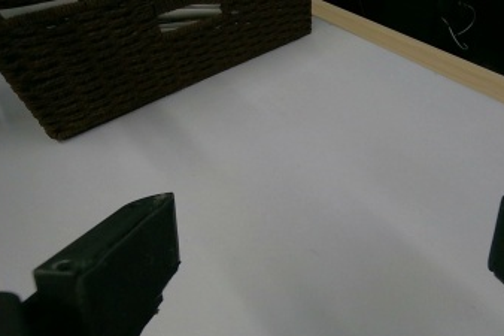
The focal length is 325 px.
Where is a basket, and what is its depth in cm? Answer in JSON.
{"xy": [134, 51], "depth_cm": 35.2}
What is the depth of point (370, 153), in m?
0.33
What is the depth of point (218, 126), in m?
0.36
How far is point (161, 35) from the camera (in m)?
0.36
